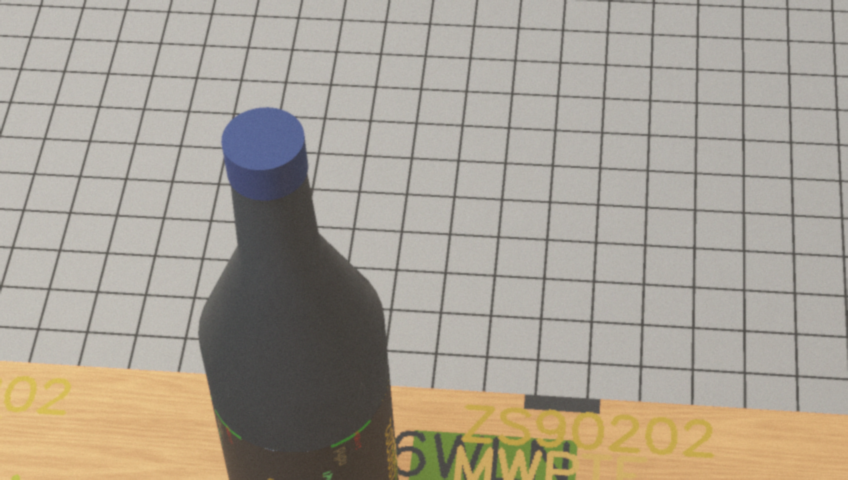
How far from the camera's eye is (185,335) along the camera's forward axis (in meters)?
1.89

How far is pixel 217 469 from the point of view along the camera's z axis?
94.9cm

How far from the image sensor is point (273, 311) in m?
0.73

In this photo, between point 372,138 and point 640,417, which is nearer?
point 640,417

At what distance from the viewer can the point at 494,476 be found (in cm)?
94.1

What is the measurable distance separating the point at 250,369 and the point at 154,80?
55.27 inches

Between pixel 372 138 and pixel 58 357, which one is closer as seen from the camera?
pixel 58 357

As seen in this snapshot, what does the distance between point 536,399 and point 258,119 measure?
328 millimetres

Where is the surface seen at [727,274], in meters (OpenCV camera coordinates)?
(0.306, 0.035, 1.918)

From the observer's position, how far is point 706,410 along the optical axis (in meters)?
0.96

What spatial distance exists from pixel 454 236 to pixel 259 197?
1.28 metres

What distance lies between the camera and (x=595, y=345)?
1870mm

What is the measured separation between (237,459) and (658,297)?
114.4cm

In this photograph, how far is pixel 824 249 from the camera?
1934 millimetres

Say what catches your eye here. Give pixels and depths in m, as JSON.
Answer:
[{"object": "bottle", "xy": [292, 327], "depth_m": 0.733}]

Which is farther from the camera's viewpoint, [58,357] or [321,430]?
[58,357]

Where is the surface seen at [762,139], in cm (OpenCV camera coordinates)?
(36.1, -10.7, 202.8)

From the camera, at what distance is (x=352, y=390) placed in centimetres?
76.0
